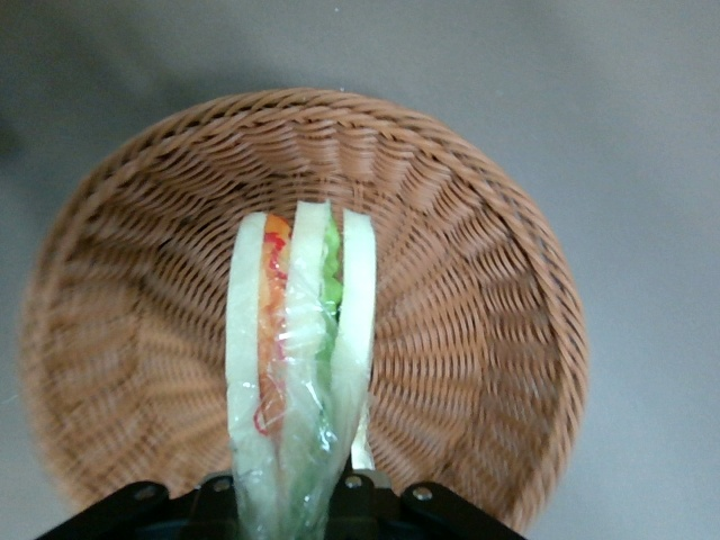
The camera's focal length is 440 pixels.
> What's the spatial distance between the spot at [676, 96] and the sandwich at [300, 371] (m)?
Best guess: 0.277m.
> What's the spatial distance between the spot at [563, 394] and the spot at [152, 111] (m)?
Best guess: 0.274m.
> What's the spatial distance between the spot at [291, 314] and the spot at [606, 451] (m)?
Best guess: 0.267m.
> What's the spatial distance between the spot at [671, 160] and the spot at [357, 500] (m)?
Best guess: 0.274m.
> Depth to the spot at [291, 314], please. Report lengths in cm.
Depth: 12.7cm.
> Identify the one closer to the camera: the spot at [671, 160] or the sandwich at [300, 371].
The sandwich at [300, 371] is nearer the lens.
